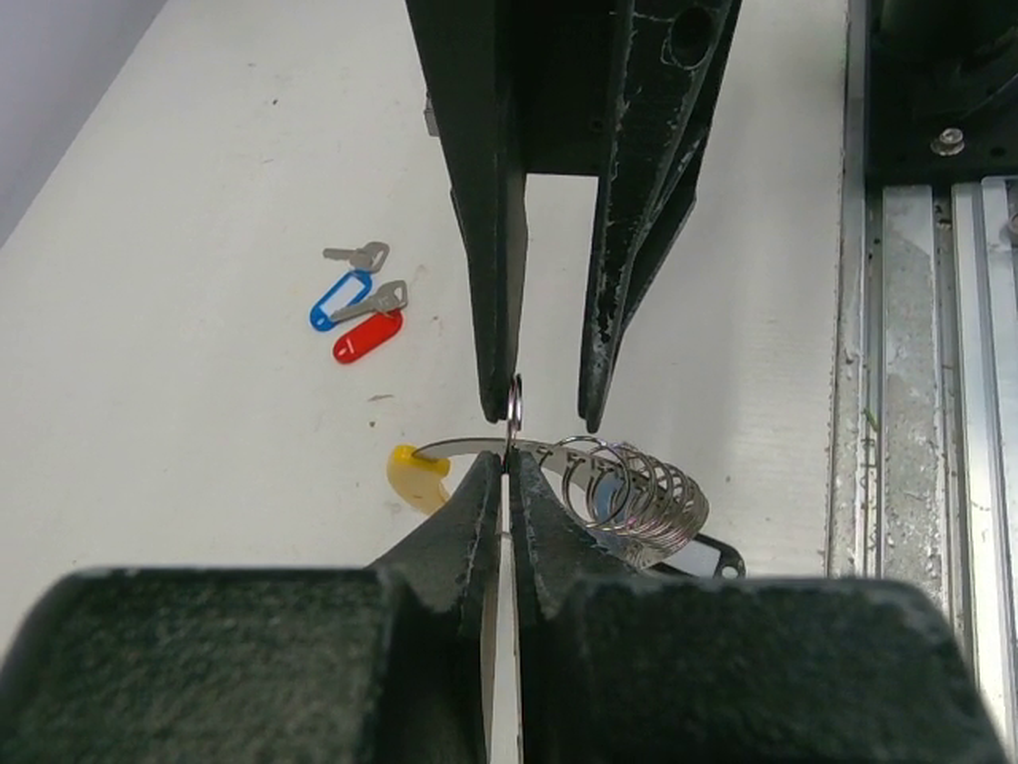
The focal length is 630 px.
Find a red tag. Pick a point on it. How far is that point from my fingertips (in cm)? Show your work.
Where the fingertips would meet: at (510, 464), depth ≈ 14.9 cm
Red tag: at (379, 327), depth ≈ 38.0 cm
Forward = object depth - fingertip depth = 38.0 - 14.9 = 23.1 cm
Right of the fingertips ≈ -7.9 cm
Down from the fingertips ≈ -5.5 cm
Straight-line distance = sqrt(forward^2 + right^2 + down^2) = sqrt(23.1^2 + (-7.9)^2 + (-5.5)^2) = 25.0 cm
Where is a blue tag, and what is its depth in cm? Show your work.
Location: (352, 287)
Edge pixels: (314, 326), (367, 273)
Size in pixels = sqrt((367 - 314)^2 + (326 - 273)^2) = 75 px
Actual size ≈ 4.8 cm
Distance = focal length * actual size / size in pixels = 630 * 4.8 / 75 = 40.3 cm
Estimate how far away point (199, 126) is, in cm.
56.1
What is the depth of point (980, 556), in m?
0.237
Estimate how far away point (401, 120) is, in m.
0.469
